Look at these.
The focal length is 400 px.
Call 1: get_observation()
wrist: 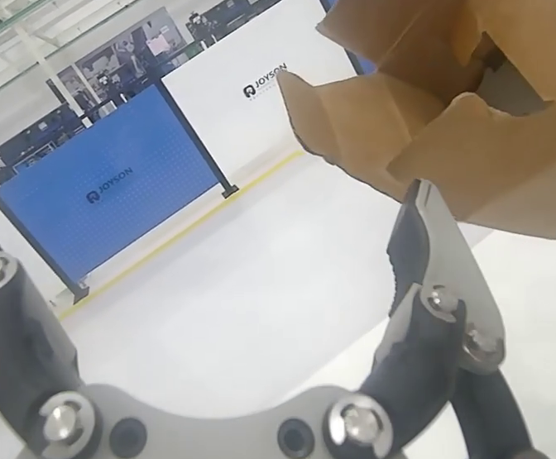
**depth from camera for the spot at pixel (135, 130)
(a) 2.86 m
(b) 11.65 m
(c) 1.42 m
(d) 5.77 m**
a

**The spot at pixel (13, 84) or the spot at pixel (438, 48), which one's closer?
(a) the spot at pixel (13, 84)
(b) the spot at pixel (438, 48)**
b

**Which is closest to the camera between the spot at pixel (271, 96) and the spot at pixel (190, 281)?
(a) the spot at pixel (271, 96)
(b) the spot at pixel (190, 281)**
b

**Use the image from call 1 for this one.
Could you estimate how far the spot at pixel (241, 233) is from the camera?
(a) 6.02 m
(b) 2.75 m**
b

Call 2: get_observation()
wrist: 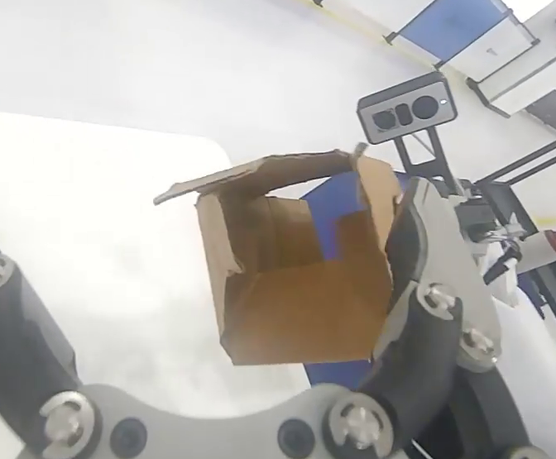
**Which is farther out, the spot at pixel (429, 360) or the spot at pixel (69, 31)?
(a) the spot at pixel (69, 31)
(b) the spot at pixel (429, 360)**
a

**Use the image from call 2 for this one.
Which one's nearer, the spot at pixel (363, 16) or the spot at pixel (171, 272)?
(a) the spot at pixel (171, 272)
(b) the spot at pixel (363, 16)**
a

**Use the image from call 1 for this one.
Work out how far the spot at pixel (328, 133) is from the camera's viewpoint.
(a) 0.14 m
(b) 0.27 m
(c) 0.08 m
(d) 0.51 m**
a

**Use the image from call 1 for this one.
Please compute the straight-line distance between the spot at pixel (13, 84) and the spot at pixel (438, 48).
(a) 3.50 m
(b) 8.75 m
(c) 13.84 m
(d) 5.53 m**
d

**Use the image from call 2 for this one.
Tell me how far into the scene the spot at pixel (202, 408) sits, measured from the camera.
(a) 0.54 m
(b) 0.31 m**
a

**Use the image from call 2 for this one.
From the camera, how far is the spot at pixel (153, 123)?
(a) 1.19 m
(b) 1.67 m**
b

